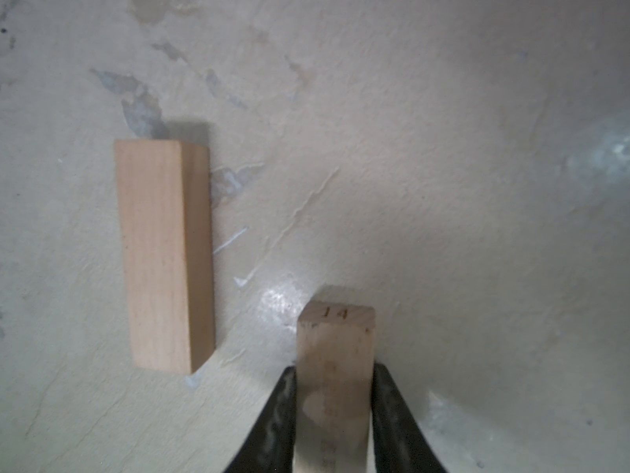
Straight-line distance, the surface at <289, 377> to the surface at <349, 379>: 1.9 centimeters.
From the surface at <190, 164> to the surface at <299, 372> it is 7.3 centimeters.
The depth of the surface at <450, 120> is 7.9 centimeters.
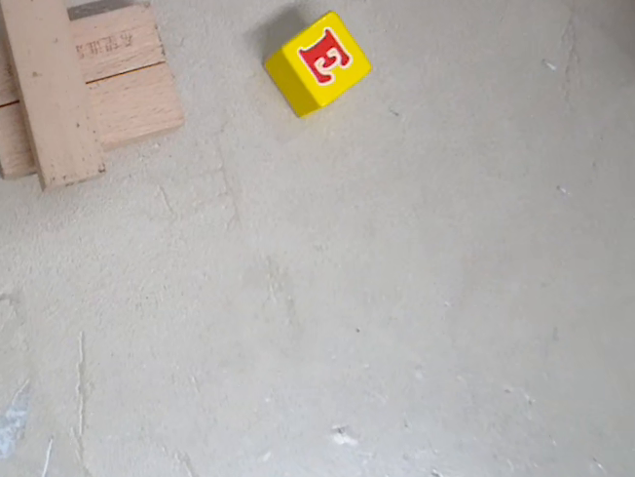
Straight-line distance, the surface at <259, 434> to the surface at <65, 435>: 7.8 centimeters.
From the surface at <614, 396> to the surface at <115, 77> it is 24.6 centimeters.
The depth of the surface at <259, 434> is 27.7 centimeters.
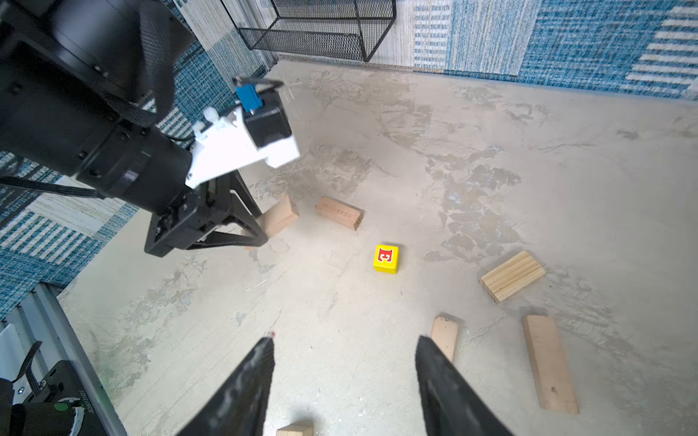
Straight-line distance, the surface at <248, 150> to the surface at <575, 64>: 52.0 centimeters.
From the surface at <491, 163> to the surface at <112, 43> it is 41.4 centimeters.
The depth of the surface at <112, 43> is 13.9 centimeters.
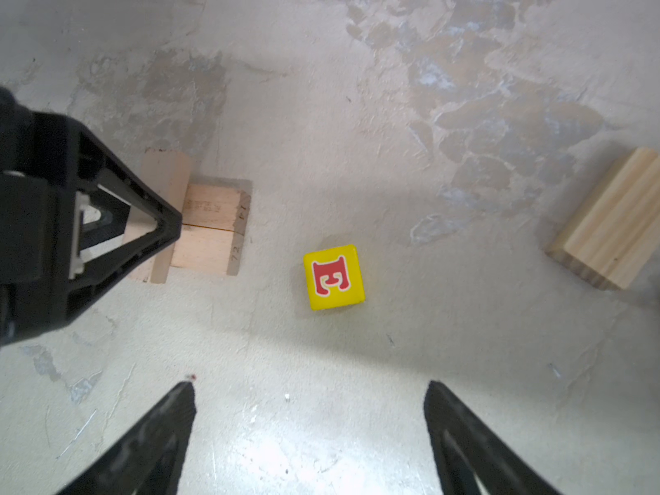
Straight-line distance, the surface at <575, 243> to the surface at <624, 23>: 12.6 centimeters.
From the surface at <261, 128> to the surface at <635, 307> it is 22.3 centimeters.
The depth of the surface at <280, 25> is 19.6 centimeters.
